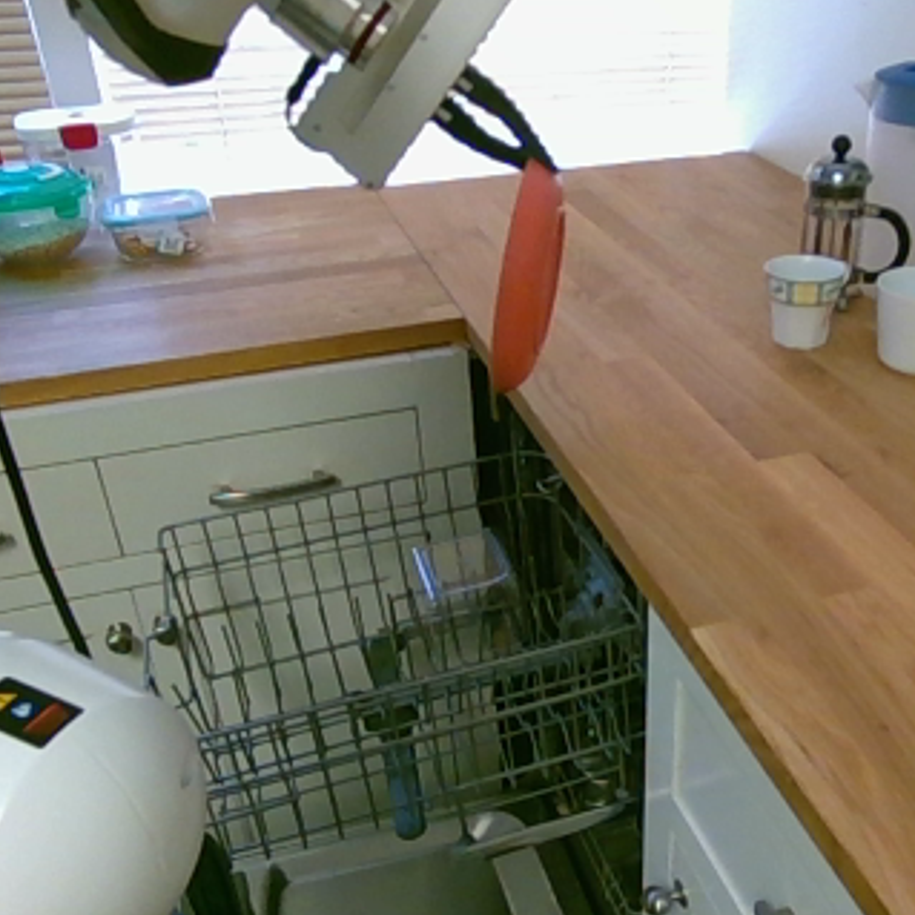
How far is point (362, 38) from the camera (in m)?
0.823
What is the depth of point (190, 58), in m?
0.728
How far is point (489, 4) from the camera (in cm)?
82.1
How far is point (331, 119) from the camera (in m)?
0.868
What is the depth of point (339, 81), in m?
0.851
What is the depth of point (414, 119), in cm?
86.5
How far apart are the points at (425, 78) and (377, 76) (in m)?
0.037
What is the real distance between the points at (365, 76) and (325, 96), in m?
0.035
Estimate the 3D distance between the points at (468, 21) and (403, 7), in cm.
4.9
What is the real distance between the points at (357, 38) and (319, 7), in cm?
4.1
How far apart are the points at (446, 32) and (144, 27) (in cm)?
23.2
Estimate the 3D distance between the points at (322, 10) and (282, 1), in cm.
2.8
